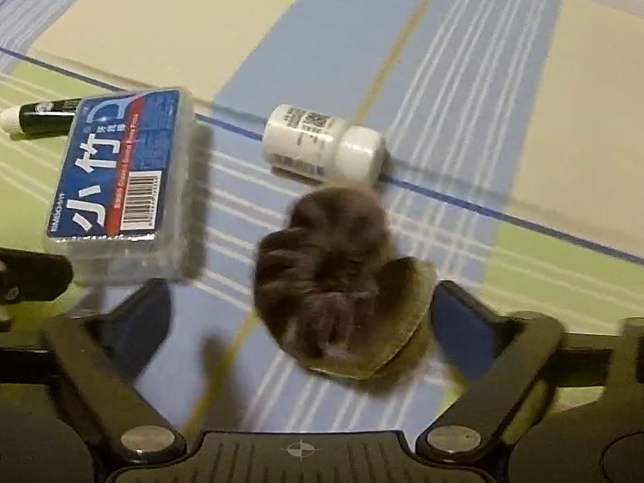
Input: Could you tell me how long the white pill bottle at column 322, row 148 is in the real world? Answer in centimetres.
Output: 5.0 centimetres
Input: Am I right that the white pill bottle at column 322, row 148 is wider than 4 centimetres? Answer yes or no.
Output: no
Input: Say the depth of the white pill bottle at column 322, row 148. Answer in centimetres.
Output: 21.0 centimetres
